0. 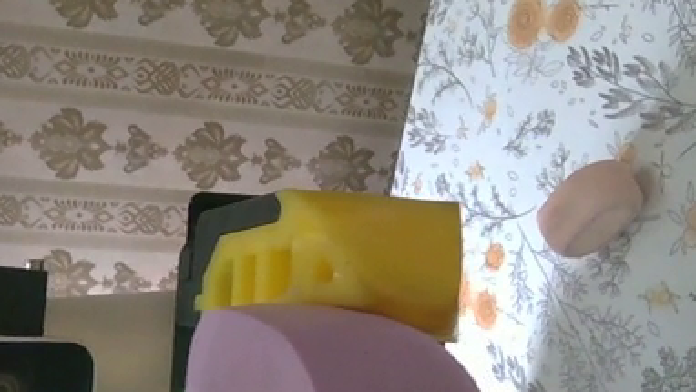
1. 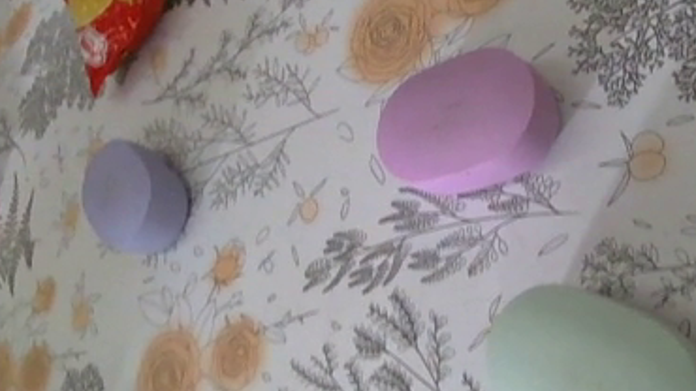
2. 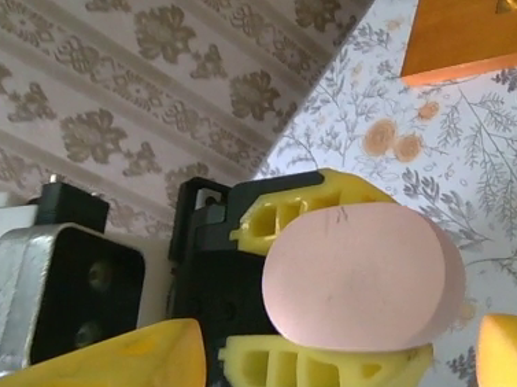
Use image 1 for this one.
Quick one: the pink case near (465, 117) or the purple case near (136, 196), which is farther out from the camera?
purple case
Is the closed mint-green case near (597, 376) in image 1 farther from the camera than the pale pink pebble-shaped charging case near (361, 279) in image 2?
Yes.
